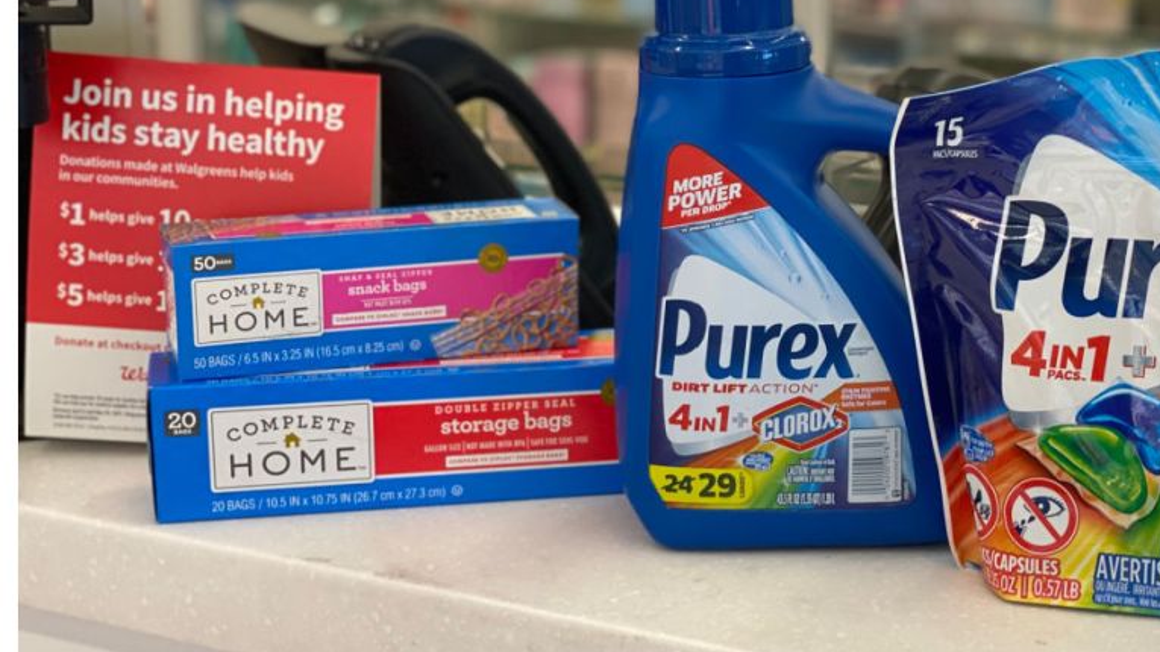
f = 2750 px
Could you estimate how far the purex liquid detergent bottle at (x=761, y=285) is from the camera? Answer in a sentence. It's 112.1 cm away.
Camera-to-red fundraising display at (x=152, y=181) range? Tell me briefly. About 125.4 cm.
how about the surface at (x=1139, y=513), is it farther than 230 cm from the camera No.
